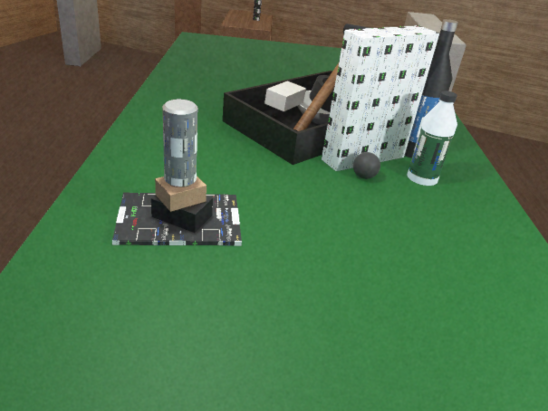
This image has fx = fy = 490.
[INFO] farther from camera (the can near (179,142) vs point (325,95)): Point (325,95).
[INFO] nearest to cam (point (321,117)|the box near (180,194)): The box near (180,194).
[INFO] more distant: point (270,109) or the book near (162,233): Point (270,109).
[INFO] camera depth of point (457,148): 48.2 inches.
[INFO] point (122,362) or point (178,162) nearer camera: Point (122,362).
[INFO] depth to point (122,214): 32.8 inches.
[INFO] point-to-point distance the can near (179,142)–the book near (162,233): 6.3 inches.
